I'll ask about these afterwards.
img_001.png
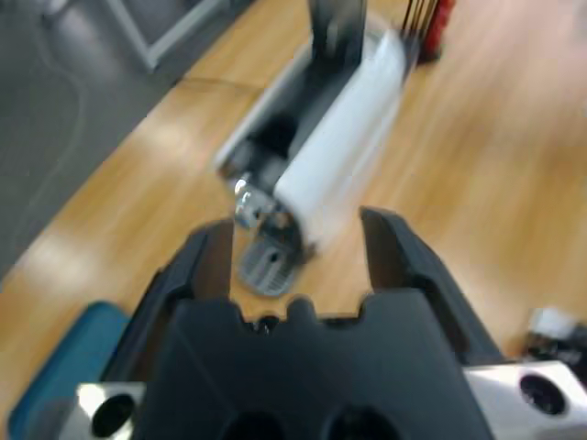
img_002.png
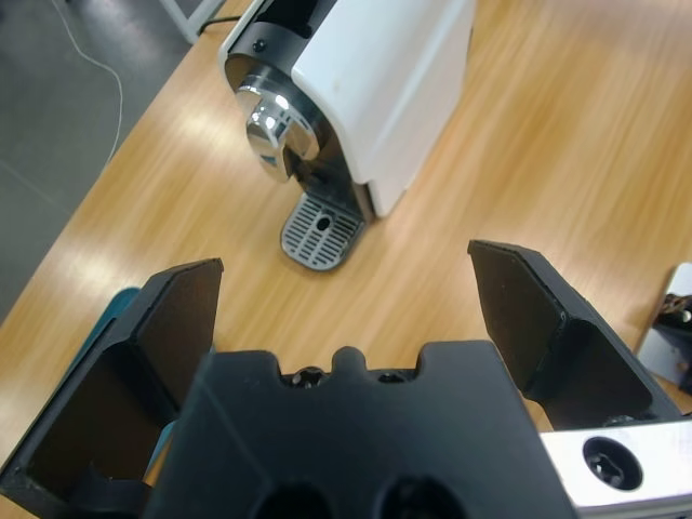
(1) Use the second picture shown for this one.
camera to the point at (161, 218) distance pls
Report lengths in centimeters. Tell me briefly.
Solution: I'd estimate 43.3 cm.
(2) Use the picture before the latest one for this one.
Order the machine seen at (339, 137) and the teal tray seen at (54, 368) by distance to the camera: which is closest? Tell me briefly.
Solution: Pretty sure it's the machine.
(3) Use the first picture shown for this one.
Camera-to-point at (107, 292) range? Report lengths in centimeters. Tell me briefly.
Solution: Estimated at 40.5 cm.
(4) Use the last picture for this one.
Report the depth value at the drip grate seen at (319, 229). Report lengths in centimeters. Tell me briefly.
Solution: Roughly 36.2 cm from the viewpoint.
